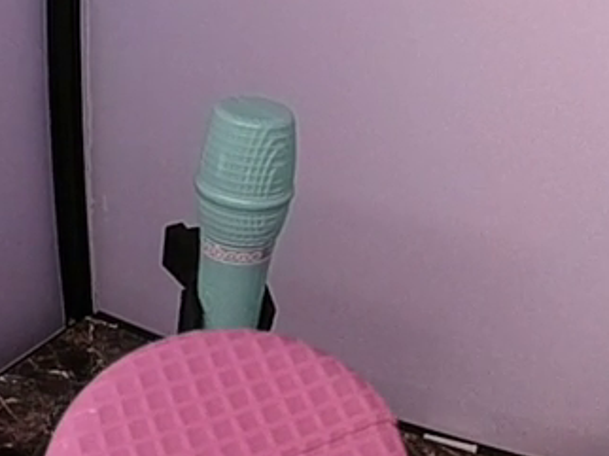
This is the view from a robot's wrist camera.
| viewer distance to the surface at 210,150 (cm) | 27.2 |
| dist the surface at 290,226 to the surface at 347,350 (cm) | 15.4 |
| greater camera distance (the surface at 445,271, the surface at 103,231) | surface at 103,231 |
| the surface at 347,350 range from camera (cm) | 70.9 |
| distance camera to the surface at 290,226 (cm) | 67.9 |
